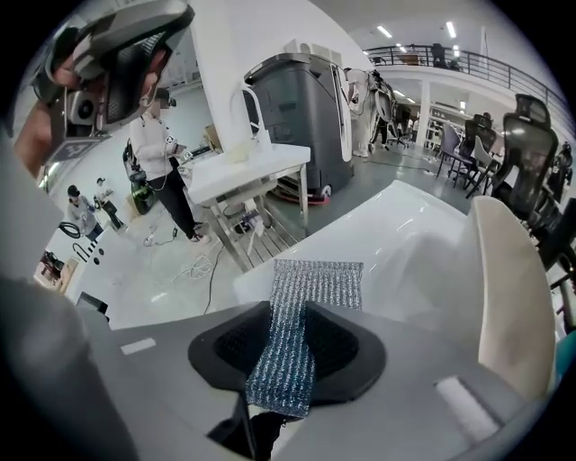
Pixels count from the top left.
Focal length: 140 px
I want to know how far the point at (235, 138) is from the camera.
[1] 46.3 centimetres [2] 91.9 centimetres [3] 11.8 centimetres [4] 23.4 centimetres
2
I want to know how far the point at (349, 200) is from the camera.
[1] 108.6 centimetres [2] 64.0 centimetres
1
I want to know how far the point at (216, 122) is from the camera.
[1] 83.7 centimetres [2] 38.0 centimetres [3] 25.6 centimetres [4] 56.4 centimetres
1
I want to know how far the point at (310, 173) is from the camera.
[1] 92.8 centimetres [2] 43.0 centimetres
1
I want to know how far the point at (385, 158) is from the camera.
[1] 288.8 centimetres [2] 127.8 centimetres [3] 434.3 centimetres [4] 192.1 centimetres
4
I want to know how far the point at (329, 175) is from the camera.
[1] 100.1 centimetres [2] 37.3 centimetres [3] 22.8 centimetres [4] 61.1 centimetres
1
